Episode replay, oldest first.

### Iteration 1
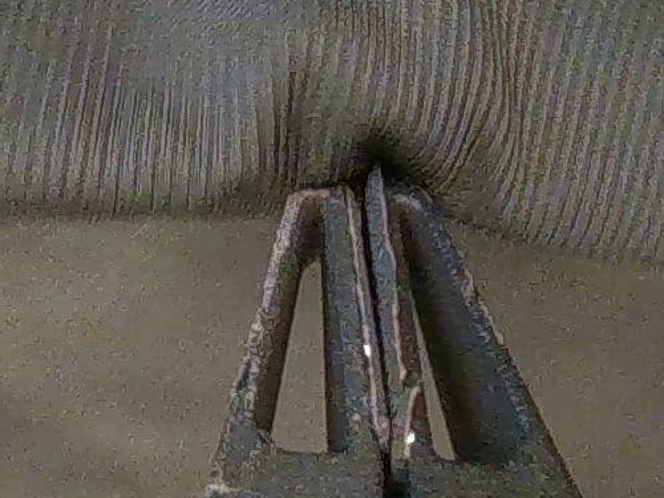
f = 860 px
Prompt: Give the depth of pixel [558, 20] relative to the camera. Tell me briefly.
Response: It's about 13.6 cm away.

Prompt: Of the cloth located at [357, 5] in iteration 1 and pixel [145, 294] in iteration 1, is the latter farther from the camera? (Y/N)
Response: Y


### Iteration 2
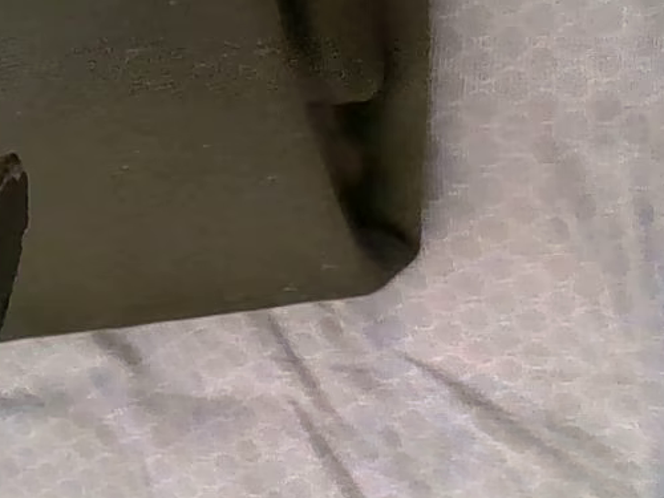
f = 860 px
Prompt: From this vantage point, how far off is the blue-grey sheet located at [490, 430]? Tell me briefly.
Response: 22.4 cm or so.

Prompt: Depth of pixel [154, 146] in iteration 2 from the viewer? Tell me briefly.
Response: 16.2 cm.

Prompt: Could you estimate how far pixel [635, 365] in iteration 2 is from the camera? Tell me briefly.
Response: It's about 20.9 cm away.

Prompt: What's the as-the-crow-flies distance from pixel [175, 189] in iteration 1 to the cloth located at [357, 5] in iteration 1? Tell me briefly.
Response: 4.2 cm

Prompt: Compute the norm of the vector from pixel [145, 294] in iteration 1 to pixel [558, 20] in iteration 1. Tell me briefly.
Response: Roughly 9.2 cm.

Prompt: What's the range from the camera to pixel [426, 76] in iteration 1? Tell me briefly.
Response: Close to 13.3 cm.

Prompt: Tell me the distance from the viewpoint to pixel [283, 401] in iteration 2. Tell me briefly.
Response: 23.4 cm, roughly.

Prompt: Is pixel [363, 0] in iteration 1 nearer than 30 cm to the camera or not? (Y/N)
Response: Y

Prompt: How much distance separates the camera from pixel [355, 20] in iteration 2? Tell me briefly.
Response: Depth: 17.0 cm.

